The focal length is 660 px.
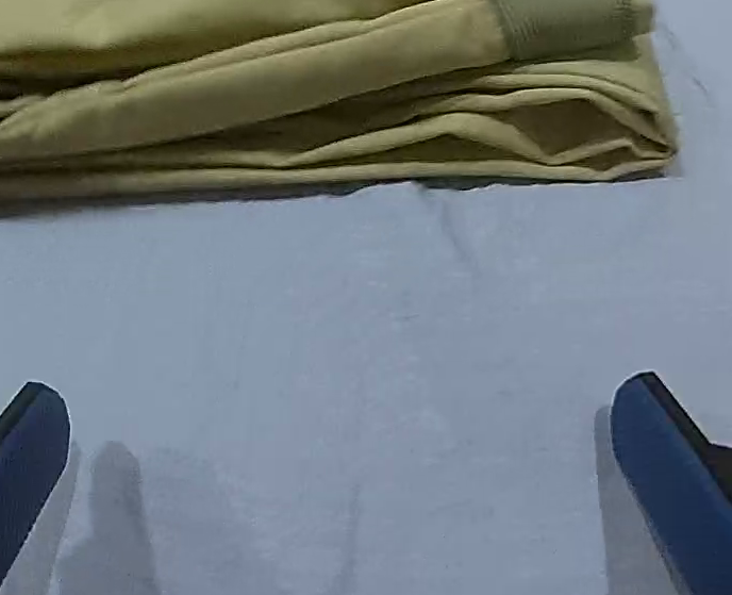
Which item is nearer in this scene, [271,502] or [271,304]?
[271,502]

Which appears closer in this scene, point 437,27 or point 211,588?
point 211,588

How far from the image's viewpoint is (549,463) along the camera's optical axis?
4.67 inches

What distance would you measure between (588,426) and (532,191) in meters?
0.06

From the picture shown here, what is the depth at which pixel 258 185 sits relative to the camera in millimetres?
159

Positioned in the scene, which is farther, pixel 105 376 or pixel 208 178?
pixel 208 178

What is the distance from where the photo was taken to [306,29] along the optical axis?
143 millimetres

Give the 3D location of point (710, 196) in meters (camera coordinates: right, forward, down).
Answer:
(0.086, 0.147, -0.023)

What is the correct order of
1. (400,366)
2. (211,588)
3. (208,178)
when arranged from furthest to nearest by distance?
(208,178) > (400,366) > (211,588)

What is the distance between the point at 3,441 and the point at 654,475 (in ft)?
0.33

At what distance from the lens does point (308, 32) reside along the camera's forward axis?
13.9 cm

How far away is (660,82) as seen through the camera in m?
0.14

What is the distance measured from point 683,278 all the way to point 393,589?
0.09 metres

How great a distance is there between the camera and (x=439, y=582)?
0.11 metres

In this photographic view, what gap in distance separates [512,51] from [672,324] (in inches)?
2.78

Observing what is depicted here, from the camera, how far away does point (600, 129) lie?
0.15m

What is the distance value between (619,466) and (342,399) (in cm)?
5.6

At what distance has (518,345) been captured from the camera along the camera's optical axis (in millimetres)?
132

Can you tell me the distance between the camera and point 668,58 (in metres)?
0.17

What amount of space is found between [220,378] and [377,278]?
1.56 inches

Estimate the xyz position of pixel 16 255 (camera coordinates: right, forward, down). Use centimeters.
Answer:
(-9.1, 15.4, -0.8)

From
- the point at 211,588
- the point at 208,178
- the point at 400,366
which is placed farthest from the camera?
the point at 208,178

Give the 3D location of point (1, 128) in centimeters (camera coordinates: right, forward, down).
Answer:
(-9.1, 14.2, -4.0)
